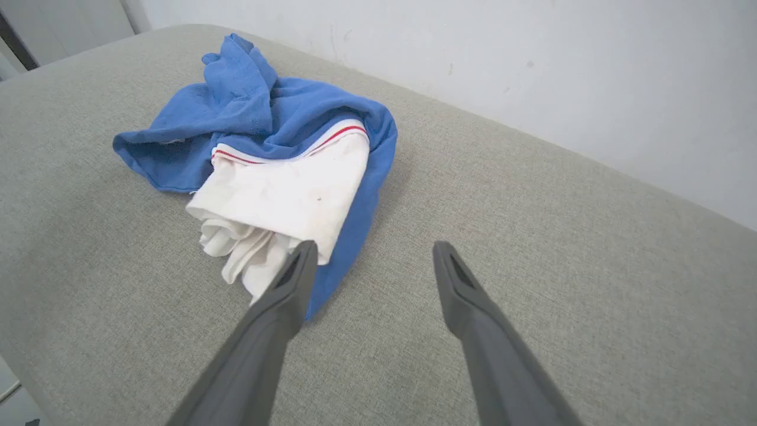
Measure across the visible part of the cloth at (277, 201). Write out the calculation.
Physical size: about 13.3 cm
Edges: (200, 242), (368, 154)
Apparent size = sqrt((368 - 200)^2 + (242 - 154)^2) = 190 px
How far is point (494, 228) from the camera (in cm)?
24.8
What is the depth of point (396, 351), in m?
0.181
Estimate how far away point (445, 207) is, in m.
0.255
